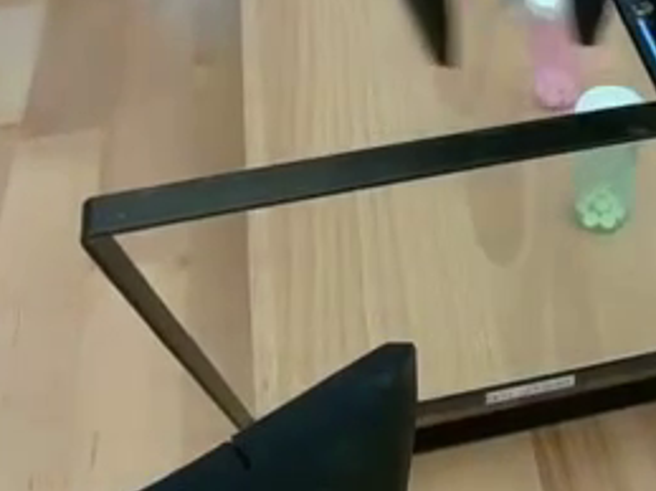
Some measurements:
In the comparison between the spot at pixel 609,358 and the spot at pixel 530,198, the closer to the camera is the spot at pixel 609,358.
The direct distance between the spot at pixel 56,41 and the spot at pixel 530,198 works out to 13.3 inches.
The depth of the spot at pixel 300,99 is 16.4 inches.
